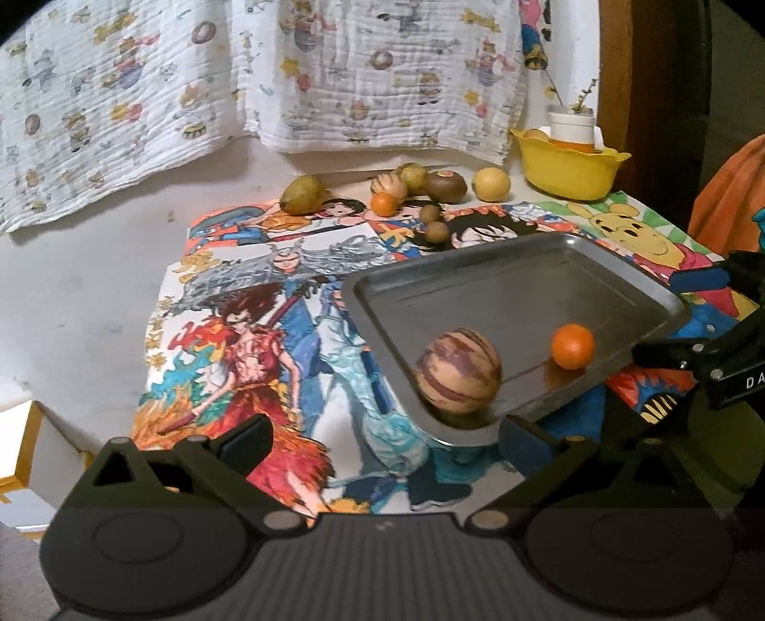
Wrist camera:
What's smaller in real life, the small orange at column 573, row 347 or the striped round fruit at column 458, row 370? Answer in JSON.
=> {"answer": "small orange"}
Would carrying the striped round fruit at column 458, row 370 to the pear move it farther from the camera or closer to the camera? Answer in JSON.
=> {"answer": "farther"}
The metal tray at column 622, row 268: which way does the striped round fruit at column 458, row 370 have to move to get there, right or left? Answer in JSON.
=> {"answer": "right"}
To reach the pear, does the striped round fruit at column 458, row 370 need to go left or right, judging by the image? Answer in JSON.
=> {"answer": "left"}
